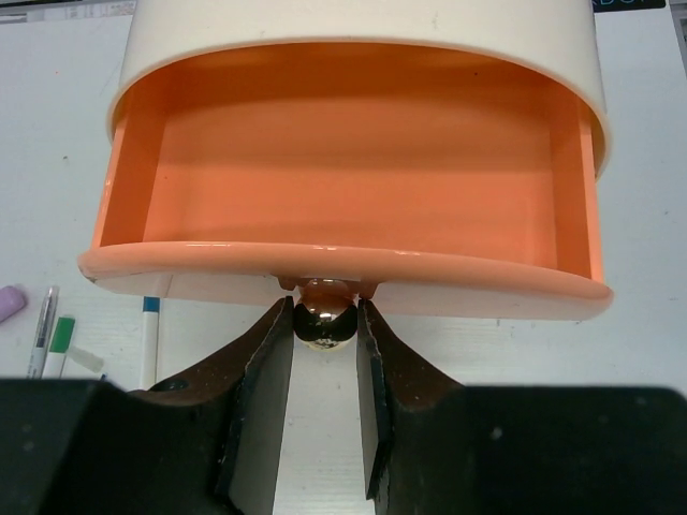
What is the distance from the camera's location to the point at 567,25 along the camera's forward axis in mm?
137

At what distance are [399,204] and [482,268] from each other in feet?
0.244

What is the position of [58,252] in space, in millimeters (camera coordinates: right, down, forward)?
(-267, -10, 389)

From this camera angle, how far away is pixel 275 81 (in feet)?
0.657

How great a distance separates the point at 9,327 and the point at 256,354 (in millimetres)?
401

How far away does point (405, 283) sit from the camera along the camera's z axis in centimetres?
12.0

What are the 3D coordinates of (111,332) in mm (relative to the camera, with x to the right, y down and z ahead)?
(-205, 60, 367)

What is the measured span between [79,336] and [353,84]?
1.077 ft

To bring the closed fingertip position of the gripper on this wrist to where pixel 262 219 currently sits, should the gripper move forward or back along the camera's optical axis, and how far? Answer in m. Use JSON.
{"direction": "forward", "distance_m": 0.037}

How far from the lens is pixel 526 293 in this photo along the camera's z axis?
123 mm

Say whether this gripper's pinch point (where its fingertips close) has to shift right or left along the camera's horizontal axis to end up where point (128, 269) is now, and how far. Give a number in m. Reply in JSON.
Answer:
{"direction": "left", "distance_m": 0.061}

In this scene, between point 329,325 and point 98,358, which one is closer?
point 329,325

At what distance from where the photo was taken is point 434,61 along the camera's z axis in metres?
0.196

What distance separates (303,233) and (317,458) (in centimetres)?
22.1

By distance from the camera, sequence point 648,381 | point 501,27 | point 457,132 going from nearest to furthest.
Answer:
point 501,27, point 457,132, point 648,381

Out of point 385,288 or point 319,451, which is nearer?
point 385,288

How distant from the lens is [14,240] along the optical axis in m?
0.396

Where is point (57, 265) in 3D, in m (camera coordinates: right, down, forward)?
(-0.266, 0.002, 0.386)

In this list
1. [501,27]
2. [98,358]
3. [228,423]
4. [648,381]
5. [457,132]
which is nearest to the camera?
[228,423]

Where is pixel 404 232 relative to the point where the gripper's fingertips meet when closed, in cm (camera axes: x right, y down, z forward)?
(3.2, -3.0, 3.0)

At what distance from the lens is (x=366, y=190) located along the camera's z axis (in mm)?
185

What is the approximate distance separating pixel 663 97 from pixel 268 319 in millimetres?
437

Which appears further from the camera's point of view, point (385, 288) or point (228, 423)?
point (385, 288)

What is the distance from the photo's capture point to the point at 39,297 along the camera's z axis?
0.380 m

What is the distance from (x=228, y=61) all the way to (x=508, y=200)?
0.482 feet

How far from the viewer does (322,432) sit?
333 mm

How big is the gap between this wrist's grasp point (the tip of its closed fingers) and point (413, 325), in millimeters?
211
